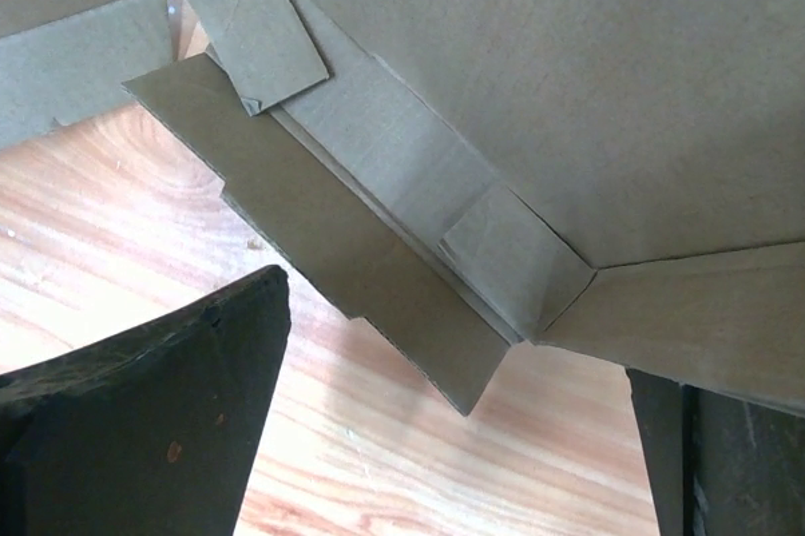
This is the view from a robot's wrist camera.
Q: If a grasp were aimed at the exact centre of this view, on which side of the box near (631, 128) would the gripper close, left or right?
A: left
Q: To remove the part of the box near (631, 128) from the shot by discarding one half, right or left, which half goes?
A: right
